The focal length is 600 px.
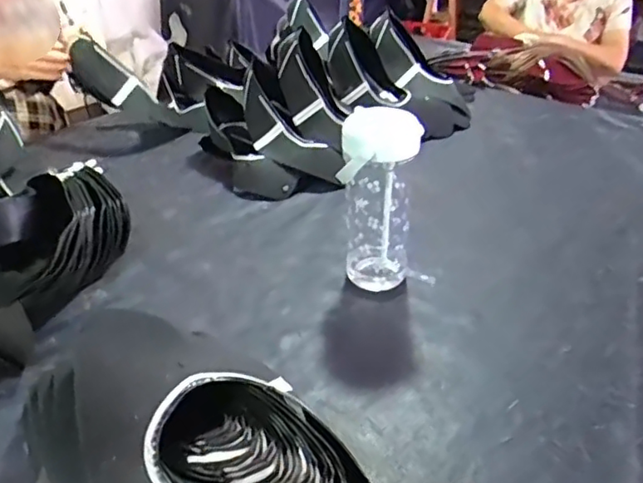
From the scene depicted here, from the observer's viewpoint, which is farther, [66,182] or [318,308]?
[66,182]

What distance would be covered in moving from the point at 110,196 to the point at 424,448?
0.551m

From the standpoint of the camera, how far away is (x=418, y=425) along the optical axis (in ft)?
1.868

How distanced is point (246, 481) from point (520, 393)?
0.302 m

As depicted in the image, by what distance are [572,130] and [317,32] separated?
671 mm

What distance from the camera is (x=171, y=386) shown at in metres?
0.475

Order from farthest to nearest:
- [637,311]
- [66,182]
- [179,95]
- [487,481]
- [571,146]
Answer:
[179,95], [571,146], [66,182], [637,311], [487,481]

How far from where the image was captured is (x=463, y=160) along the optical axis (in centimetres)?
117.8

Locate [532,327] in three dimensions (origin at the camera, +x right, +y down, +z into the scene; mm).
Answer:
(239, 97, 679)

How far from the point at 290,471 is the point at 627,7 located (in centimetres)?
182.9

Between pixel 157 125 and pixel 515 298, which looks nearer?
pixel 515 298

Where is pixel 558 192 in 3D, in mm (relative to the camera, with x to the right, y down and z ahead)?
(393, -81, 997)

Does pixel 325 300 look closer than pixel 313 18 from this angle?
Yes

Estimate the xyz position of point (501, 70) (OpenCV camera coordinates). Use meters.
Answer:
(0.430, -0.410, 1.442)

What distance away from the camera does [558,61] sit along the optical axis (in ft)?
4.529

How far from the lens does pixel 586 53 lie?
69.83 inches

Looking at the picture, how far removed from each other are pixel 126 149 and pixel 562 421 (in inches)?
37.34

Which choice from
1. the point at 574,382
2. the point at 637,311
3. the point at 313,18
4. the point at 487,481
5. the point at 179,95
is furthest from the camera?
the point at 313,18

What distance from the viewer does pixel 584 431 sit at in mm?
556

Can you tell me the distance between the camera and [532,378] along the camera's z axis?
61.2cm

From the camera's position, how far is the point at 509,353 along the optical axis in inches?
25.25

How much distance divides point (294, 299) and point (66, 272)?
26.8 cm

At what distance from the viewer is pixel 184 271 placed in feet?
2.593
